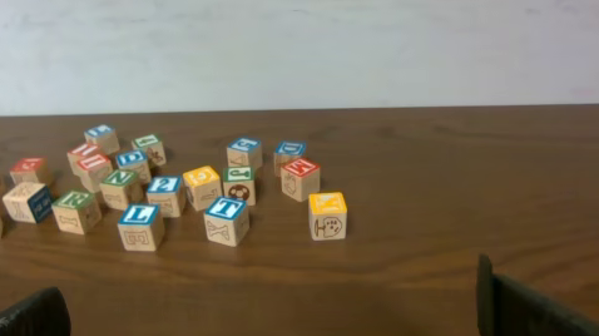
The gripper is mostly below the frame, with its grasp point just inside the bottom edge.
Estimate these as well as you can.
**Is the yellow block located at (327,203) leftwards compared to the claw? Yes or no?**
No

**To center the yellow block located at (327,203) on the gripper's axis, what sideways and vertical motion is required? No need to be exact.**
5 centimeters right / 10 centimeters down

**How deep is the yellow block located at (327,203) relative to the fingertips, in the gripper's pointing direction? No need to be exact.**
Roughly 24 centimeters

